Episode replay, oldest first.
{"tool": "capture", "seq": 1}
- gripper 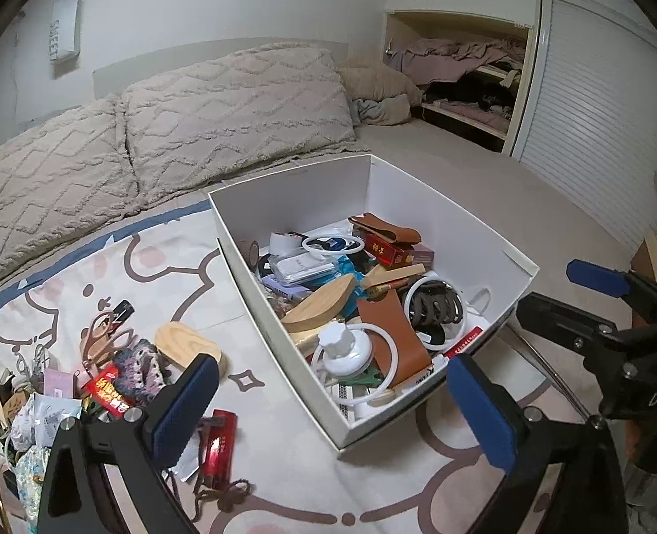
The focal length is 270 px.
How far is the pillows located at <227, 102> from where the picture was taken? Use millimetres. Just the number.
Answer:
588
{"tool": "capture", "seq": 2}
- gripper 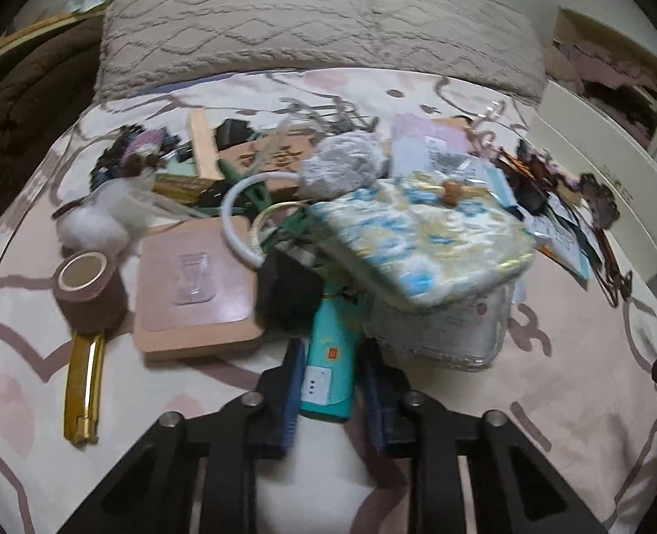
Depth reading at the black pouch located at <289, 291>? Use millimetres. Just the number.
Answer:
110
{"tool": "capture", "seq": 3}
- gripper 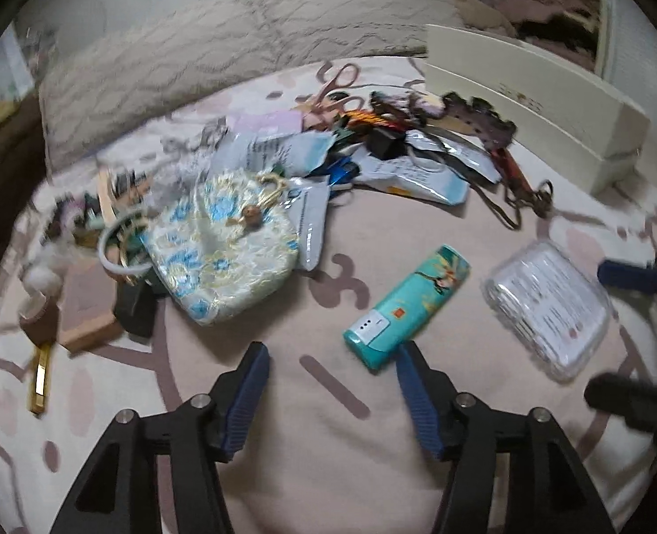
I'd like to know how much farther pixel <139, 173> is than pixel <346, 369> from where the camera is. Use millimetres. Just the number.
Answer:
159
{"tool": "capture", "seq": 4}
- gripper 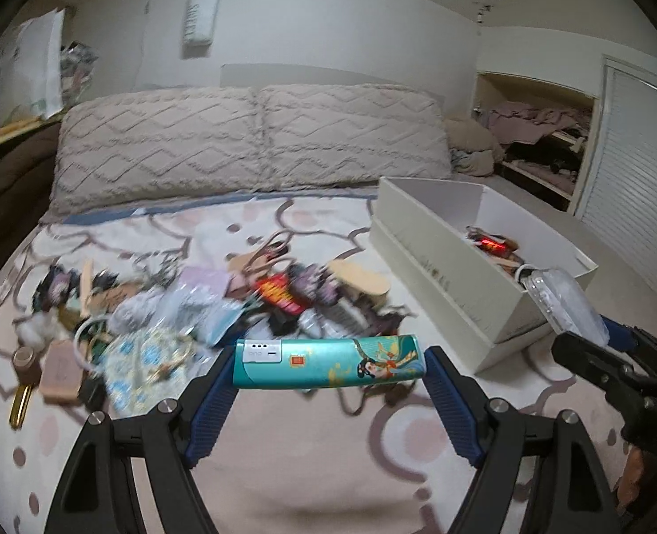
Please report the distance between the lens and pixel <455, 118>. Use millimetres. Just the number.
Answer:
1105
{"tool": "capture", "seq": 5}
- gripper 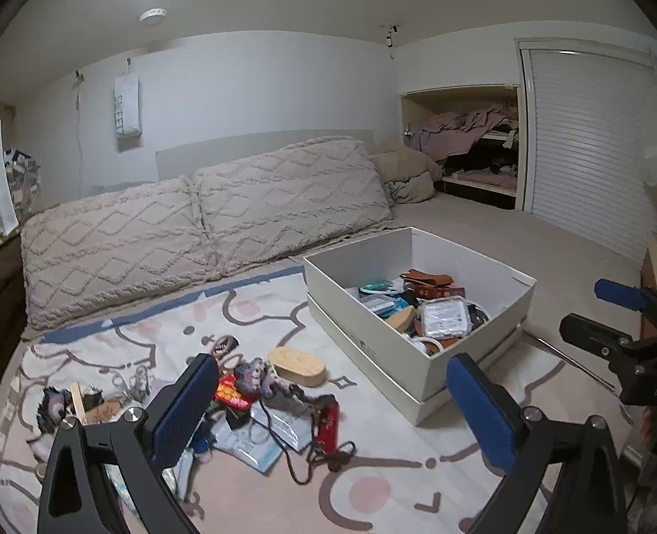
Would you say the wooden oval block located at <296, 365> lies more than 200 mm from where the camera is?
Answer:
yes
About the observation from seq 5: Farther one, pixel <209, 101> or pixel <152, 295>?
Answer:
pixel <209, 101>
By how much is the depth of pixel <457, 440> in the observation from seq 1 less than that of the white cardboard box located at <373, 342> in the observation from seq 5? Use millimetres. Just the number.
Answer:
122
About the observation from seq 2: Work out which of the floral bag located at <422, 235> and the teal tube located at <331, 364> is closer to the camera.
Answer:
floral bag
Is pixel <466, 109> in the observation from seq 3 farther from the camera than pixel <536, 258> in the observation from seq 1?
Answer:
no
